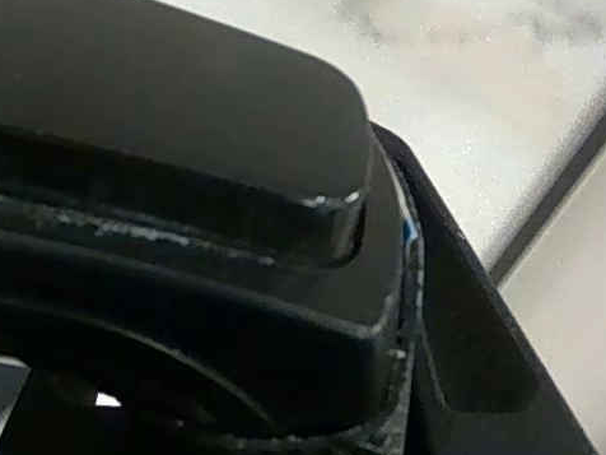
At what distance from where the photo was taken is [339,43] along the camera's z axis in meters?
0.437

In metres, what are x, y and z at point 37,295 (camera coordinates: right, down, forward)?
(-0.022, 0.005, 0.064)

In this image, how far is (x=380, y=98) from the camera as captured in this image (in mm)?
439

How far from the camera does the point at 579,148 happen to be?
396 mm

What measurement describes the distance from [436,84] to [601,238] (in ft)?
0.355

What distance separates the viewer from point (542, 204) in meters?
0.418

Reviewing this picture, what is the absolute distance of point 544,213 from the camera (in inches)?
16.52

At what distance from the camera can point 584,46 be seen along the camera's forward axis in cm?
37.3

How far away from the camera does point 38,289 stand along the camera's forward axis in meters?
0.064

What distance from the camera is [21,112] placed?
0.063m

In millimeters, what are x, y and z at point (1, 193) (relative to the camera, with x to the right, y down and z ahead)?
(-25, -3, 63)

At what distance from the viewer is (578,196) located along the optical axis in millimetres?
408

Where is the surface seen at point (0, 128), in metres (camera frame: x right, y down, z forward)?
(-0.024, -0.008, 0.062)
